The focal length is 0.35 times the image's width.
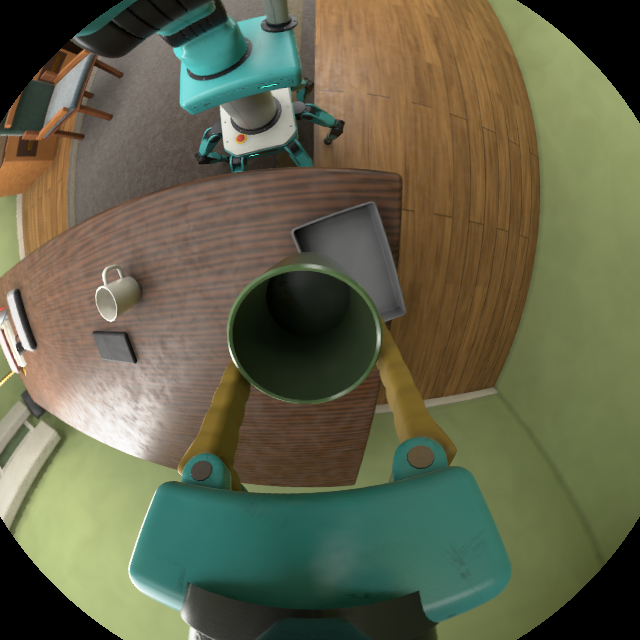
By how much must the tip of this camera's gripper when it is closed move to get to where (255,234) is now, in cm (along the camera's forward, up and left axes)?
(20.9, 17.0, 11.3)

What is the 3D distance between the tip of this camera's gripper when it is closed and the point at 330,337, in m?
0.022

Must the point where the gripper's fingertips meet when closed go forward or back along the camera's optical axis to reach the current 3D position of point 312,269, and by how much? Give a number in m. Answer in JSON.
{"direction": "back", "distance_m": 0.077}

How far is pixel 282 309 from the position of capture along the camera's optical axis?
0.636ft

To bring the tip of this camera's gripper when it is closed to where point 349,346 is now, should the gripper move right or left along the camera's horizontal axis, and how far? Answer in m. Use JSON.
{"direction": "right", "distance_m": 0.027}

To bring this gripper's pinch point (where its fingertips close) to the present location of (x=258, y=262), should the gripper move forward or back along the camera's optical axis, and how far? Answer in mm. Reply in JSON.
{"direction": "forward", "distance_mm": 231}

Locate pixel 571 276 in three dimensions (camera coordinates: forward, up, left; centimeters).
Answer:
(88.1, 31.6, -182.7)

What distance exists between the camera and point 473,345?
1.561 meters

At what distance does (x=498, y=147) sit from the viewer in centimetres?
90.9

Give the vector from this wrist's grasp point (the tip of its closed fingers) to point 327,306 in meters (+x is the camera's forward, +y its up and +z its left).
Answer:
(0.017, 0.025, -0.013)

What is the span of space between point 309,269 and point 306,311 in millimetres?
97

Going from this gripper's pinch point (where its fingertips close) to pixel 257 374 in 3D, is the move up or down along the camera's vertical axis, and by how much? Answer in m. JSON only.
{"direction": "down", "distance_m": 0.020}

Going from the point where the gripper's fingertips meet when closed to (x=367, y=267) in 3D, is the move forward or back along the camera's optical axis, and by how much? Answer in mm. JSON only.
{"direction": "forward", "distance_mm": 237}

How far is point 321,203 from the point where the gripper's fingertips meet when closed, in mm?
291

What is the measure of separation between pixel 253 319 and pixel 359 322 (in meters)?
0.074

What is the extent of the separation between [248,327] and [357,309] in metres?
0.078

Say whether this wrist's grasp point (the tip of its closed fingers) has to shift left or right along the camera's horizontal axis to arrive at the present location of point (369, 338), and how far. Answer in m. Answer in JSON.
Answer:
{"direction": "right", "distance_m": 0.035}

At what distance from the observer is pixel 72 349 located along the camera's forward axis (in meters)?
0.481

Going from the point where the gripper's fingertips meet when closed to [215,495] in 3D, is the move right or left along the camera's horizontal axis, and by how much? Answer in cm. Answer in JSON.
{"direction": "left", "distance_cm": 2.3}

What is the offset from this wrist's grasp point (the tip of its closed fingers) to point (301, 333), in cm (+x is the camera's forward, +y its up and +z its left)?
(2.7, 0.1, 1.0)
